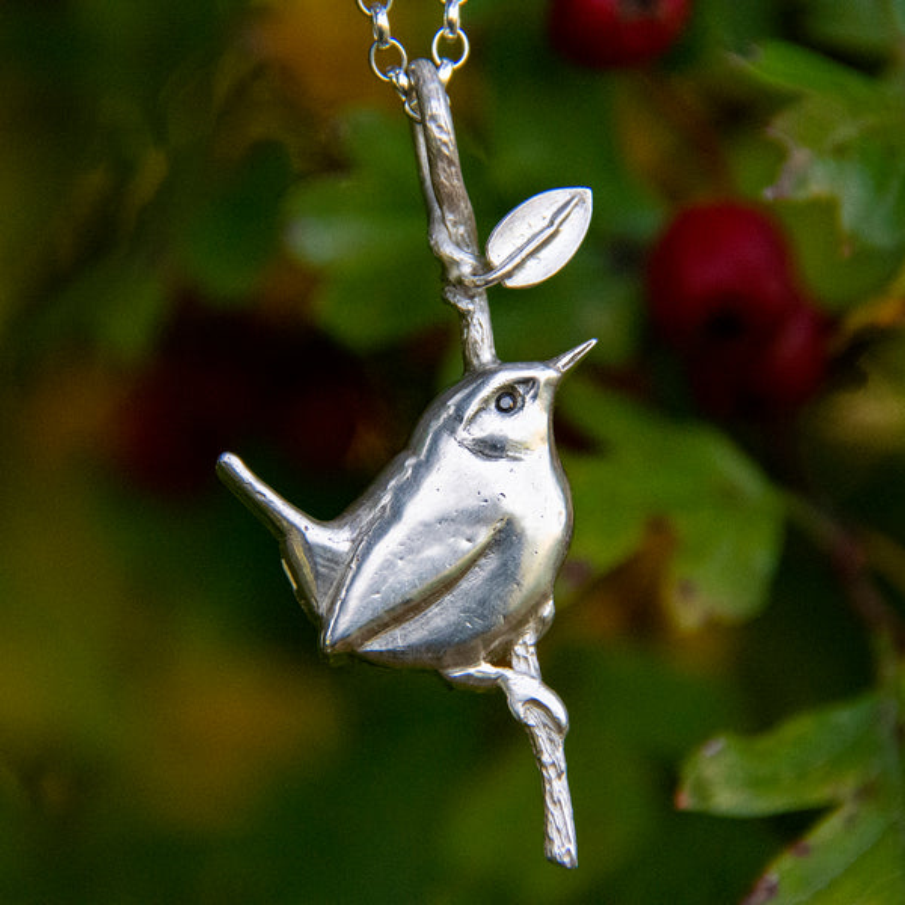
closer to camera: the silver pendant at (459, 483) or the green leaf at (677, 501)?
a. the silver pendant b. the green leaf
a. the silver pendant
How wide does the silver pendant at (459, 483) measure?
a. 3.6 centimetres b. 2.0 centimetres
b. 2.0 centimetres
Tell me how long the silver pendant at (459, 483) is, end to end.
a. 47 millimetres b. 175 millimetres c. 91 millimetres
a. 47 millimetres
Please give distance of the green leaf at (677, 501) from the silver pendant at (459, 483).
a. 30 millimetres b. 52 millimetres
a. 30 millimetres
